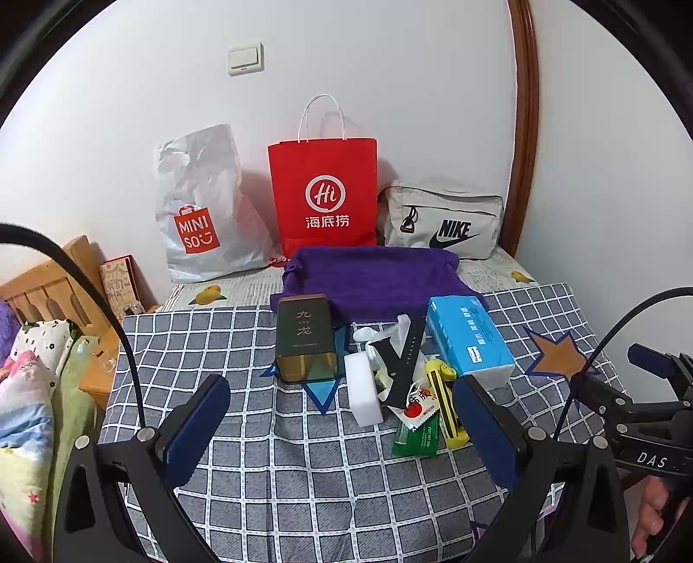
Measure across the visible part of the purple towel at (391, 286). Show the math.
Real size ≈ 34.7 cm
Edge pixels: (282, 288), (468, 285)
Size in the image = √((468 − 282)² + (288 − 285)²) = 186 px
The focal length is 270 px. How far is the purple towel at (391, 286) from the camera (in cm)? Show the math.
Depth = focal length × real size / size in the image = 270 × 34.7 / 186 = 50.4 cm
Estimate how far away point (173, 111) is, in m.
0.459
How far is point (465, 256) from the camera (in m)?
0.616
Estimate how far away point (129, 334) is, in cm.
39.3
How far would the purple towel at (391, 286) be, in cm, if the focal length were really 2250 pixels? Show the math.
Depth = focal length × real size / size in the image = 2250 × 34.7 / 186 = 419.8 cm
